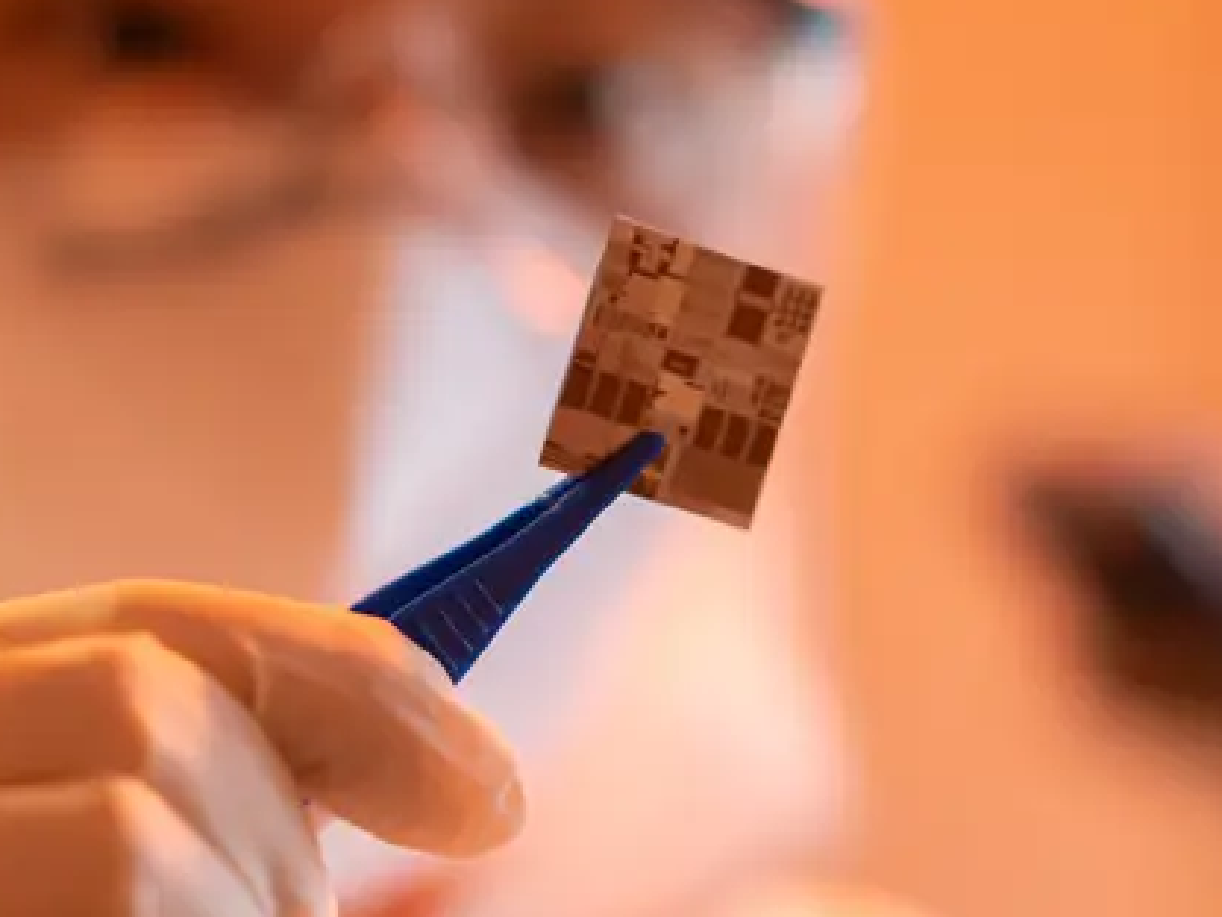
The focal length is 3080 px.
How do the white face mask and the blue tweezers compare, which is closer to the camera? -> blue tweezers
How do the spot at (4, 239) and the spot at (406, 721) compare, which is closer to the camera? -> spot at (406, 721)
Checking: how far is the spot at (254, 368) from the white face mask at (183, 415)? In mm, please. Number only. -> 14
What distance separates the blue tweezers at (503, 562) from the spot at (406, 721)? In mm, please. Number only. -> 22
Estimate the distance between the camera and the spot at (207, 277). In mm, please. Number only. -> 485
